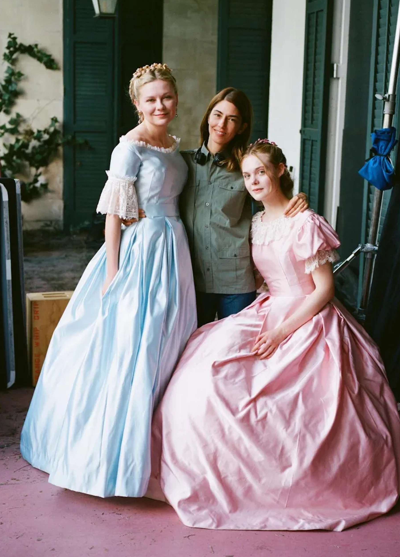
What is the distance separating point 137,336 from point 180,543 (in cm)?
73

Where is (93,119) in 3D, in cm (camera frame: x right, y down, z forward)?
(-117, -175, 808)

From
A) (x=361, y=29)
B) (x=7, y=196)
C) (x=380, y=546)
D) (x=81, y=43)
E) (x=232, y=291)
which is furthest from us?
(x=81, y=43)

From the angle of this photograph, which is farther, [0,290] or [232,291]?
[0,290]

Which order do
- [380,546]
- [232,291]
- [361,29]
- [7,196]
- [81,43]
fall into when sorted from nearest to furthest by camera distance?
[380,546]
[232,291]
[7,196]
[361,29]
[81,43]

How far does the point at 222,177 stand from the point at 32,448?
1299 mm

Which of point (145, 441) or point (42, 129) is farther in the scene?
point (42, 129)

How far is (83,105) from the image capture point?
26.4 feet

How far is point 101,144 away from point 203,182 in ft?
18.3

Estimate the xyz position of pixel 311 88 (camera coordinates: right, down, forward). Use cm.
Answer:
(81, -137, 533)

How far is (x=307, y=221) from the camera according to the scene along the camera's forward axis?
2.64 meters

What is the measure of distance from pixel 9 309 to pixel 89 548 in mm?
1626

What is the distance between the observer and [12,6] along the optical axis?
782 centimetres

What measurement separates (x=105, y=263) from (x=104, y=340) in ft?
1.11

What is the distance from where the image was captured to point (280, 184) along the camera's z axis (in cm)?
276

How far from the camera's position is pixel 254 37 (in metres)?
6.15

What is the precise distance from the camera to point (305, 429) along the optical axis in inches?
95.8

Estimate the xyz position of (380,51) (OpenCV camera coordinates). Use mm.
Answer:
(1019, -1284, 4157)

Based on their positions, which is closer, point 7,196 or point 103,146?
point 7,196

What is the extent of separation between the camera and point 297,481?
240cm

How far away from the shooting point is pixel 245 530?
2376 millimetres

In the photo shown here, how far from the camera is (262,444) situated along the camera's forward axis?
242 cm

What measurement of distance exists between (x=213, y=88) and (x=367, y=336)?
6683 mm
